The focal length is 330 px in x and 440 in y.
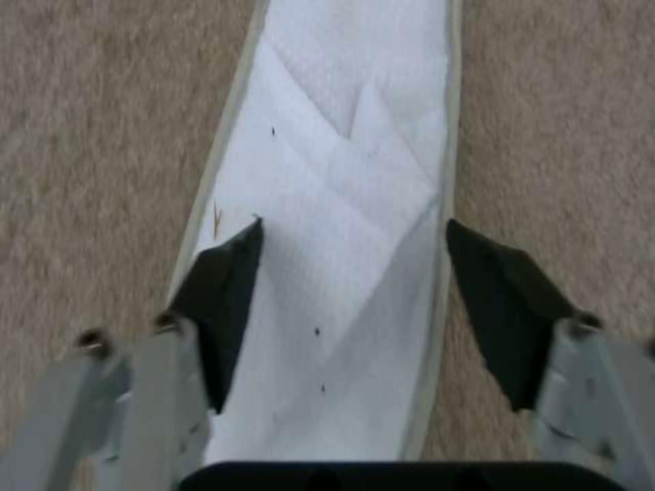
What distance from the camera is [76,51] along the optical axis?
14.1 centimetres

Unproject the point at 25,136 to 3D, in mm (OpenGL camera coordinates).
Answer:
(-124, 33, -135)

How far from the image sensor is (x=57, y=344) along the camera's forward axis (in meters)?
0.130

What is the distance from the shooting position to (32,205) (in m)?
0.132

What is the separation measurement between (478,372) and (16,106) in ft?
0.672

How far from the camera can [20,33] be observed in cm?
13.9

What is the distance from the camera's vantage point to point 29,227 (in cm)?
13.1

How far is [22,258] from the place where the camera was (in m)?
0.130

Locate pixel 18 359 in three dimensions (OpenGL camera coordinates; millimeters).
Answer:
(-120, -34, -128)

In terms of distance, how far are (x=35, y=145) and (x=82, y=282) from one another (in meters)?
0.048

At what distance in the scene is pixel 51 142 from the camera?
0.135 metres

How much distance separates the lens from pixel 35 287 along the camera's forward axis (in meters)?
0.130

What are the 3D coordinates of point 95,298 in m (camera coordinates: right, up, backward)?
(-0.092, -0.016, -0.129)

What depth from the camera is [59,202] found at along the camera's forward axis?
13.2 centimetres
